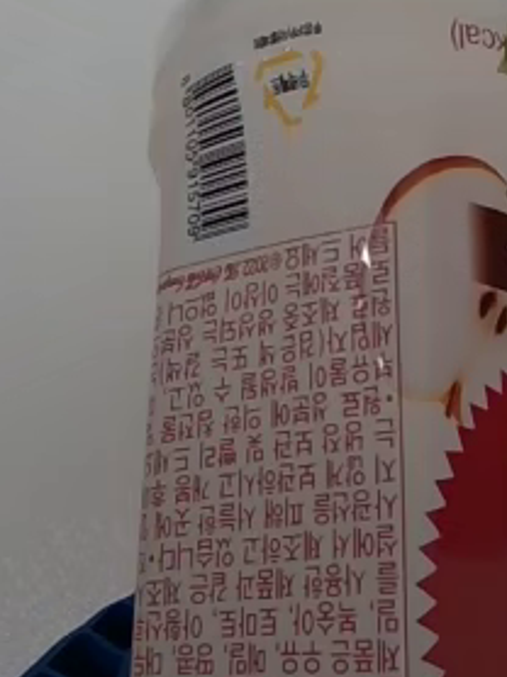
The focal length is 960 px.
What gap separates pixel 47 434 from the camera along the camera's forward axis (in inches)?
7.14

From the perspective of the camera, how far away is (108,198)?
7.76 inches

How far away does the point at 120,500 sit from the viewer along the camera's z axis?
0.575 ft

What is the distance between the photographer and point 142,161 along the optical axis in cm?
19.9

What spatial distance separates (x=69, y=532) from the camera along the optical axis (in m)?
0.175

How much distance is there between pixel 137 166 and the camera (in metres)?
0.199

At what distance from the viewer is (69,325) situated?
0.188 m

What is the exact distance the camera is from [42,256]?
194mm

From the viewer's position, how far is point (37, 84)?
0.209 m
